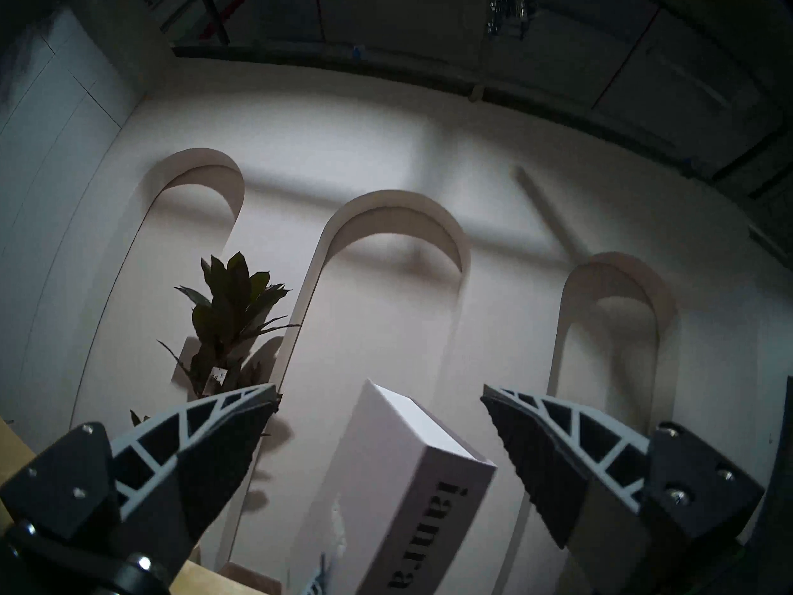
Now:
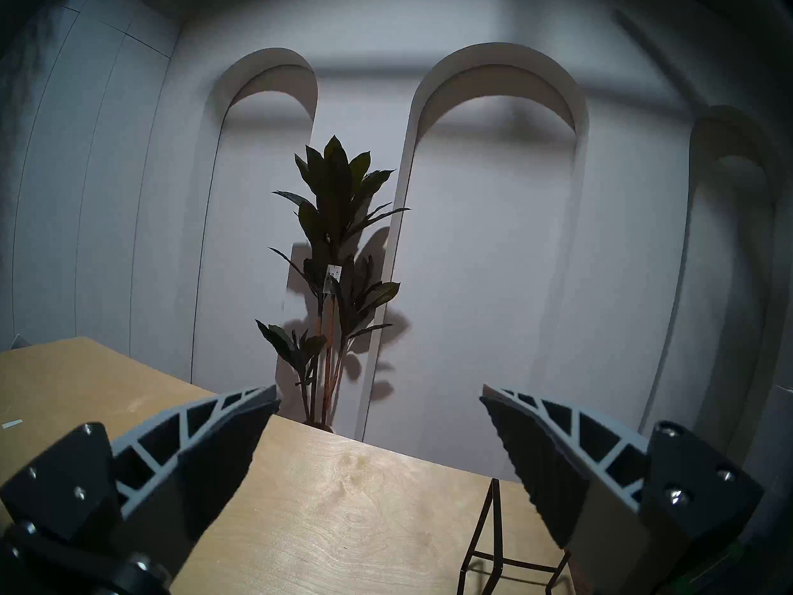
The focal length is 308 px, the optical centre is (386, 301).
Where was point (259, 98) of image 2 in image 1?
[192, 190]
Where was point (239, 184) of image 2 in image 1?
[152, 265]
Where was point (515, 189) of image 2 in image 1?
[405, 317]
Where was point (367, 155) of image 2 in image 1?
[266, 274]
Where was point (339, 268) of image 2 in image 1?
[224, 371]
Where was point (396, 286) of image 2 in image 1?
[279, 396]
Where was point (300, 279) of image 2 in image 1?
[184, 376]
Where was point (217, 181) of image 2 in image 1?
[132, 257]
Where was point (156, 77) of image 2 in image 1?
[103, 142]
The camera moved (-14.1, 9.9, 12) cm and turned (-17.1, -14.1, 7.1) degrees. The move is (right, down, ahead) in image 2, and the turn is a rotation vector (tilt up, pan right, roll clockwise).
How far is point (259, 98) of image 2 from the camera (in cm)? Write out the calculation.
Same point in image 1: (192, 190)
Lens distortion: too large to triangulate
Depth by eye ≈ 175.0 cm
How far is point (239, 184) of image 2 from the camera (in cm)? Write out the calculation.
Same point in image 1: (152, 265)
Lens distortion: too large to triangulate
Depth by eye ≈ 181.4 cm
